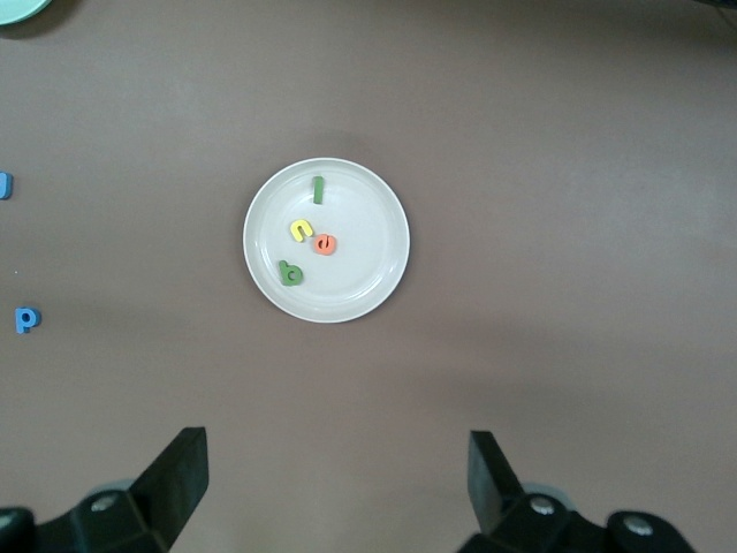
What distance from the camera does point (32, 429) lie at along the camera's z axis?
0.59 metres

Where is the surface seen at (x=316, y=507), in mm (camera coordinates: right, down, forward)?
(-77, 318, 615)

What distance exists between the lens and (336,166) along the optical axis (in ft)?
1.74

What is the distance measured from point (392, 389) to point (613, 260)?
33.1 centimetres

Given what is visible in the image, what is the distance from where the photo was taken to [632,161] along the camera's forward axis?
0.55 meters

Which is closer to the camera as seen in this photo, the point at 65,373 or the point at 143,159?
the point at 143,159

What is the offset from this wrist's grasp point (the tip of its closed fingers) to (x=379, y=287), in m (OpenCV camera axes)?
(0.021, -0.048, 0.393)

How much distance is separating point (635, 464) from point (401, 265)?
0.43 m

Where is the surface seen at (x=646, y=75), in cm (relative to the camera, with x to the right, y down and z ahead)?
(33.4, -24.6, 53.5)

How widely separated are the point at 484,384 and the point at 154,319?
0.44 metres

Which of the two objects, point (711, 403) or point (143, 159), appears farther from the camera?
point (711, 403)

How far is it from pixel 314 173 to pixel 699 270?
509 mm

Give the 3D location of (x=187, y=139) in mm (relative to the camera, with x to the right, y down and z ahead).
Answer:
(-223, -167, 536)

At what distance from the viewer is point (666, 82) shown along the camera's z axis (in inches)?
21.13

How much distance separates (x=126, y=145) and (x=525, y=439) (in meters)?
0.64

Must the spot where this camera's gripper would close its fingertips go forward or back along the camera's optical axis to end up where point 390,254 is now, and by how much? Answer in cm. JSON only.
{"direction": "forward", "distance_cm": 38.7}

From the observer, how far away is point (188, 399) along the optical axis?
1.931 feet

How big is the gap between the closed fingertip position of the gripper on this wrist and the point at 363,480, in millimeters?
497

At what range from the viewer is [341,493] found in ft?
2.01

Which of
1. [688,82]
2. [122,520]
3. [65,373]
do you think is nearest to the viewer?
[122,520]

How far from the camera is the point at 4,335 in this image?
570 millimetres

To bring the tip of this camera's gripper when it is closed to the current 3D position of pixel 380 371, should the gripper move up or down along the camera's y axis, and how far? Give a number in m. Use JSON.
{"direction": "down", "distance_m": 0.063}

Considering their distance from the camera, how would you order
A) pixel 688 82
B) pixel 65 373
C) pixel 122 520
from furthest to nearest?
1. pixel 65 373
2. pixel 688 82
3. pixel 122 520

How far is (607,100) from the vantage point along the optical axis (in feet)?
1.77

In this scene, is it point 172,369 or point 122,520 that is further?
point 172,369

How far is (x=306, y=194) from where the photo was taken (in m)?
0.54

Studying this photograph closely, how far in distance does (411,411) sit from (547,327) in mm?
211
